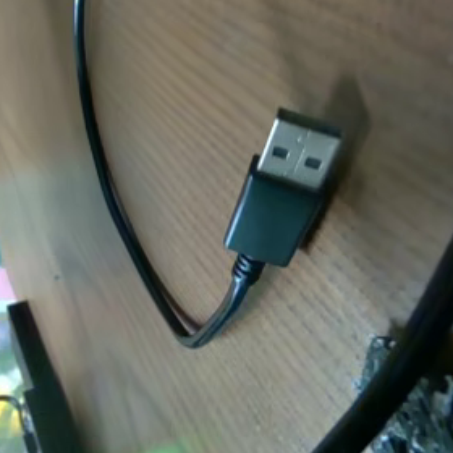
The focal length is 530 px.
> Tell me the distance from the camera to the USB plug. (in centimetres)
Approx. 9.8 cm.
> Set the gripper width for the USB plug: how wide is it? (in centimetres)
Approx. 1.5 cm.
